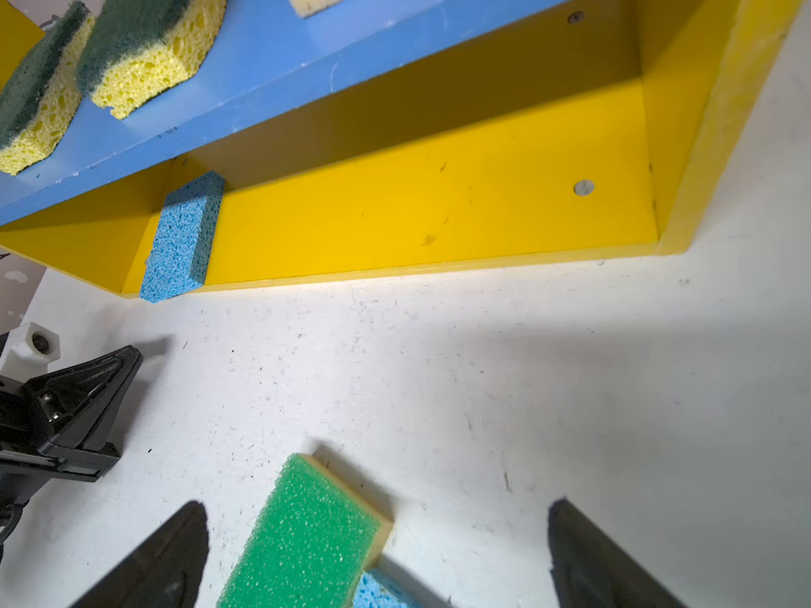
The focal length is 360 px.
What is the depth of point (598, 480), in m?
0.159
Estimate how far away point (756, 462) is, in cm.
13.8
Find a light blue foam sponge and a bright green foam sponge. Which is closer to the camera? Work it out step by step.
Light blue foam sponge: pixel (183, 242), depth ~ 34.6 cm
Bright green foam sponge: pixel (321, 532), depth ~ 18.8 cm
Depths: 18.8 < 34.6
Answer: bright green foam sponge
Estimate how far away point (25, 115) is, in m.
0.218
